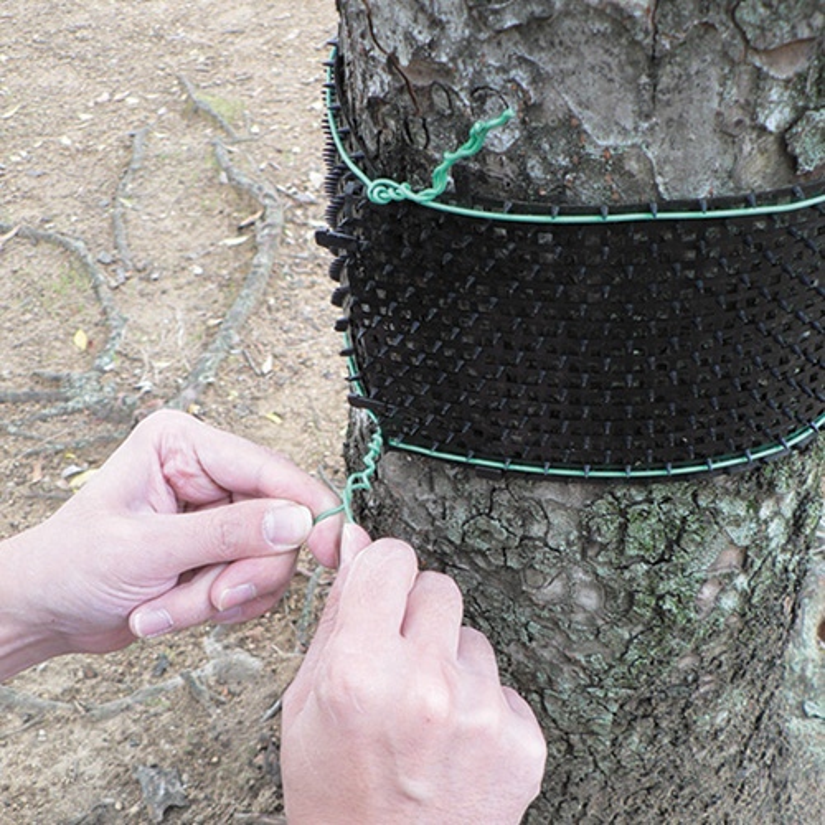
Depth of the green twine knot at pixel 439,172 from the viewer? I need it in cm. Approximately 47.8 cm.
